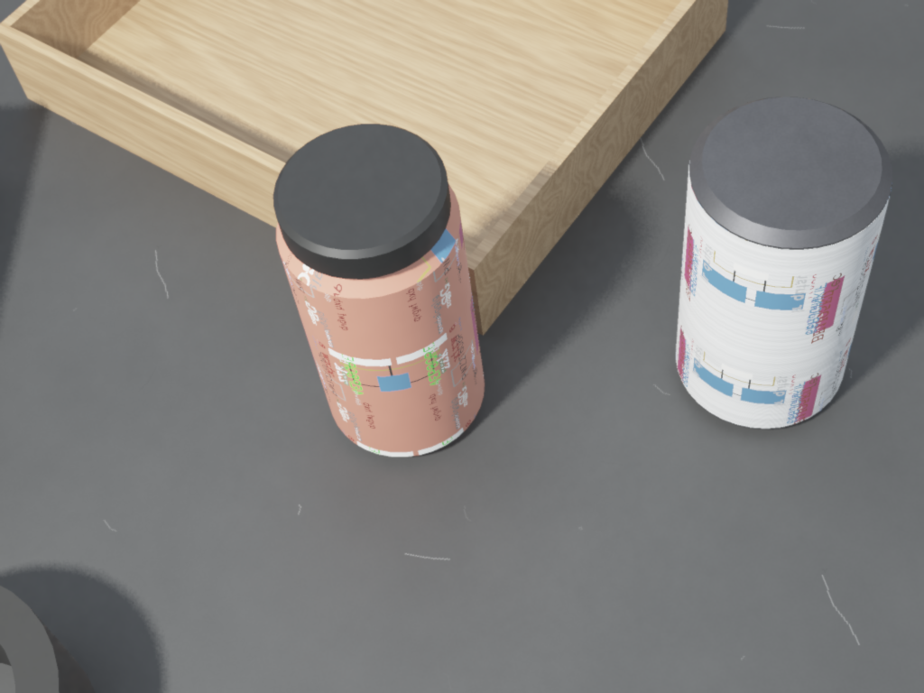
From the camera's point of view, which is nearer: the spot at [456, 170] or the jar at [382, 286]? The jar at [382, 286].
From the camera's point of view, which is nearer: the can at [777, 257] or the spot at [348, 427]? The can at [777, 257].
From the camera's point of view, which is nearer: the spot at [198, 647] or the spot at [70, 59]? The spot at [198, 647].
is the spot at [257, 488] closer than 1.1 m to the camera Yes.
